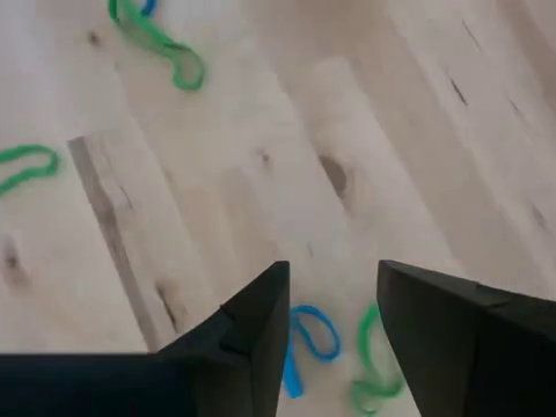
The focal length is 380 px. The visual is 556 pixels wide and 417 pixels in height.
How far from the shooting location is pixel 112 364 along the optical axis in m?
0.04

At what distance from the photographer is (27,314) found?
8.22 inches

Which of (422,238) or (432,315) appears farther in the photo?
(422,238)

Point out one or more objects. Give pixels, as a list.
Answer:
- blue rubber band (313, 334)

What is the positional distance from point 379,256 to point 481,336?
0.15m

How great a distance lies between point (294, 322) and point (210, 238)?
67mm

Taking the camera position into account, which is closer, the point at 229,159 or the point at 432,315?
the point at 432,315

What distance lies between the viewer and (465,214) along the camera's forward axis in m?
0.22

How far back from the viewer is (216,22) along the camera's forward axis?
0.796ft

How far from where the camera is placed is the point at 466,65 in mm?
237

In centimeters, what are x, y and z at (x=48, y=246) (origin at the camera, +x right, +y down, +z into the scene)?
(-12.9, 2.1, 21.6)

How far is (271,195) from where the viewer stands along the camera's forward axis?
0.724ft

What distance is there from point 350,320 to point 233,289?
0.221ft

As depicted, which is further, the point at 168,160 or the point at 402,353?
the point at 168,160

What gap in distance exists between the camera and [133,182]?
0.22 m

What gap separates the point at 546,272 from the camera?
21.0 cm

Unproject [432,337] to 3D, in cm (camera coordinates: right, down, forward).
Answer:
(3.0, 2.5, 7.1)

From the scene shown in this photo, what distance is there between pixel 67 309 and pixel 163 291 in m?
0.05
